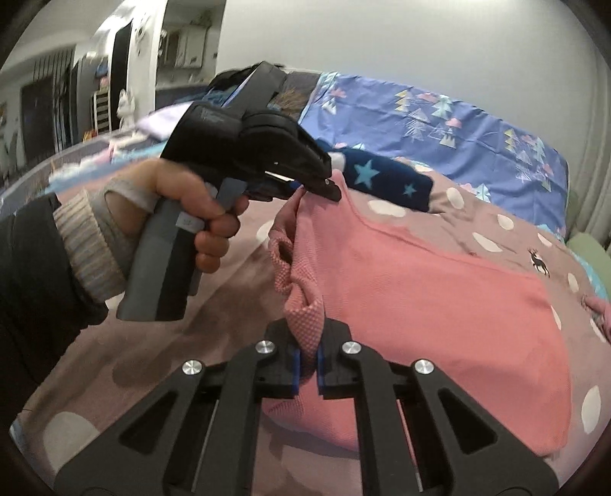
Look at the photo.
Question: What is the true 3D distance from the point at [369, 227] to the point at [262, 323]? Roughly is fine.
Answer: 19 cm

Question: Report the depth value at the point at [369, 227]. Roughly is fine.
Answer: 30 cm

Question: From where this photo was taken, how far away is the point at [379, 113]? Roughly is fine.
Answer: 96 cm

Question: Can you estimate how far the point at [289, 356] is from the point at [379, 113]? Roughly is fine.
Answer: 115 cm

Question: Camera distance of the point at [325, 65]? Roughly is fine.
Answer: 109 cm

